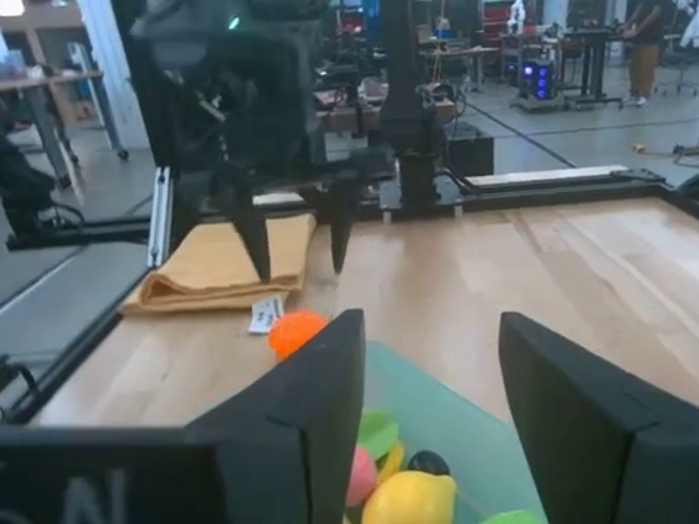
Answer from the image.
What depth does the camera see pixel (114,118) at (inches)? ~185 inches.
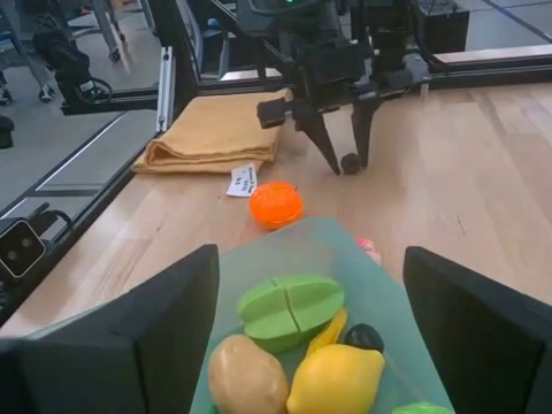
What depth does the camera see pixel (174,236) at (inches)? ~15 inches.
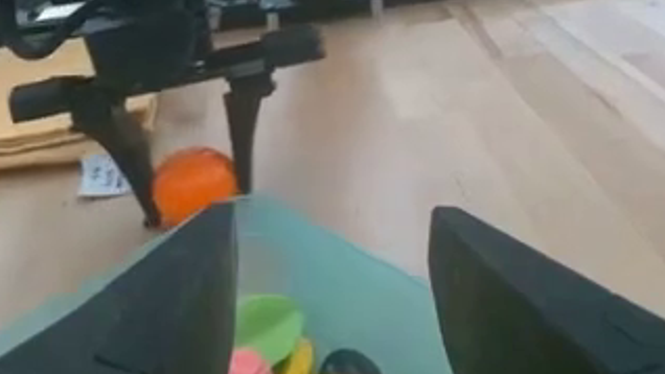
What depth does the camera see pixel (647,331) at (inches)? ~3 inches.
